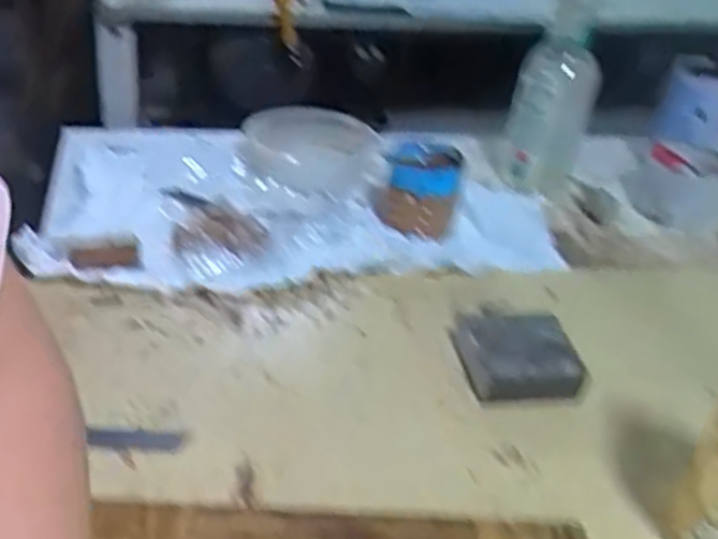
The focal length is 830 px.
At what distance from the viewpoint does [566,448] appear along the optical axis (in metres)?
0.53

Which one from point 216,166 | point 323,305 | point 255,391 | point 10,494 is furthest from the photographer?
point 216,166

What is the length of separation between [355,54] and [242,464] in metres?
0.91

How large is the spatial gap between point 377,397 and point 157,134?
0.43m

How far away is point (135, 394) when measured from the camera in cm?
52.2

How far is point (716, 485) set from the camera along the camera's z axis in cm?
45.0

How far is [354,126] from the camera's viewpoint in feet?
2.79

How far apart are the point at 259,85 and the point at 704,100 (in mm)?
651

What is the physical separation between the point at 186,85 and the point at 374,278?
78.6cm

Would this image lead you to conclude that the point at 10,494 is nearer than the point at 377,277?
Yes

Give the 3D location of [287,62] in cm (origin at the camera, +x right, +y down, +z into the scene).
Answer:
(-10.4, -29.9, 120.0)

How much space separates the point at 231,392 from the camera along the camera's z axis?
541 mm

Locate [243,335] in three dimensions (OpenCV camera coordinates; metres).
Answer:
(-0.082, 0.047, 0.587)

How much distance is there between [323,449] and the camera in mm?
507

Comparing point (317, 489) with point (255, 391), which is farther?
point (255, 391)

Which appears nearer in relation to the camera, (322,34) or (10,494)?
(10,494)

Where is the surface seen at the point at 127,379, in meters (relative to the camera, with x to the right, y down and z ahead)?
(-0.150, 0.071, 0.533)

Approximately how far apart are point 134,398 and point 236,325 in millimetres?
100

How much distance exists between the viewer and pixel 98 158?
0.78 metres

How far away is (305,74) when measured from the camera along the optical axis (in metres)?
1.25

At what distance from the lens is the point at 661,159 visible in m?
0.84

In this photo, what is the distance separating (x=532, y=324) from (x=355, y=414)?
151mm

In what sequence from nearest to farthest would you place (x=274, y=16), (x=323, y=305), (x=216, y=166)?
(x=323, y=305) < (x=216, y=166) < (x=274, y=16)
